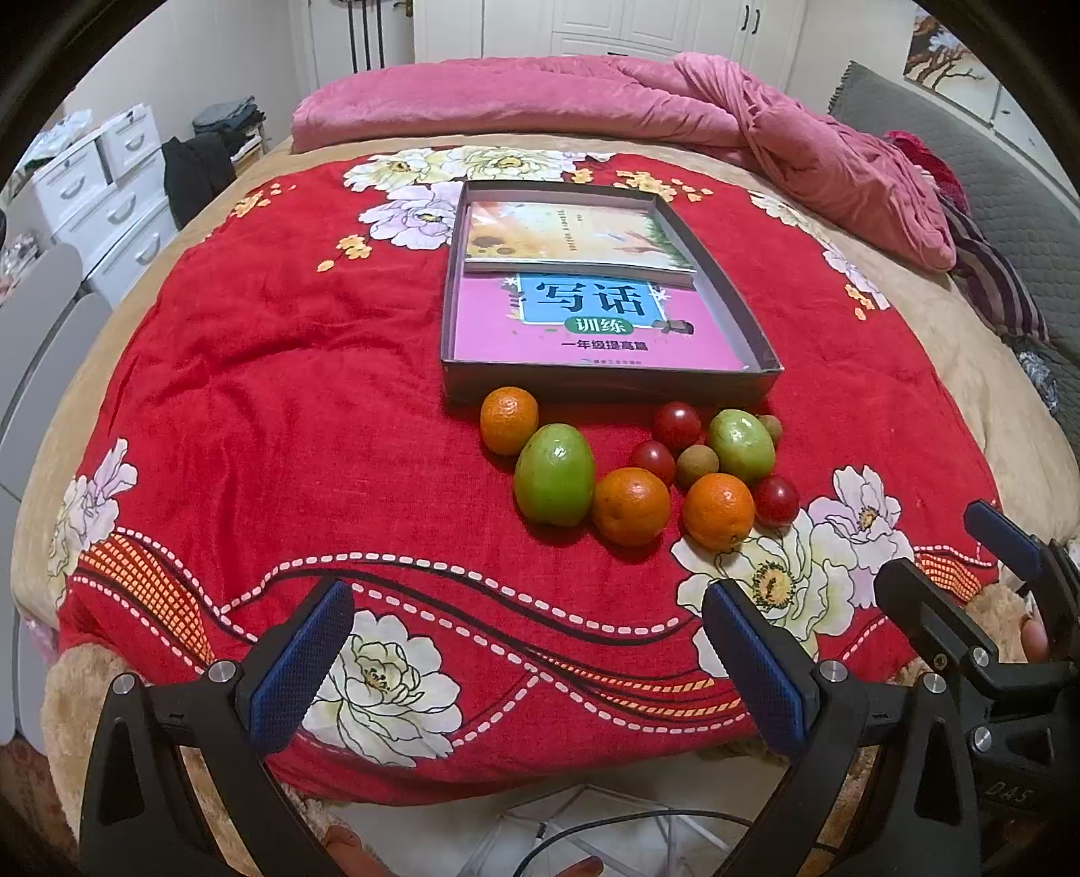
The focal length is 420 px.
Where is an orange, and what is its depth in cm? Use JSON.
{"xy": [632, 500], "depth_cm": 20.2}
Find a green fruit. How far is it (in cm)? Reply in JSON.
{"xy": [557, 470], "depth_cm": 20.3}
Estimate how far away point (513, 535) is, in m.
0.213
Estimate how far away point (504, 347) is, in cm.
27.6
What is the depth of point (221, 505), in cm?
20.0
